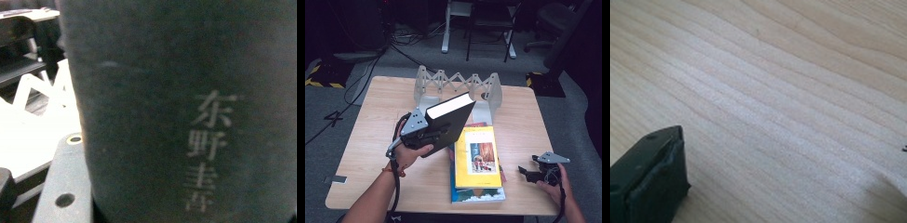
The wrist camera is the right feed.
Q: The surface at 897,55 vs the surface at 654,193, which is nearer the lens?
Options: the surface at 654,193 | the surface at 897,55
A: the surface at 654,193
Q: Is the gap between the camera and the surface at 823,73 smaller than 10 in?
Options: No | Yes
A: Yes
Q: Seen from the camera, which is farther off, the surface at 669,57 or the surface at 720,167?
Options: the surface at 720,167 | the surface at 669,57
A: the surface at 669,57
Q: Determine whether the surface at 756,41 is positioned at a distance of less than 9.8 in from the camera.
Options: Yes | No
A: Yes
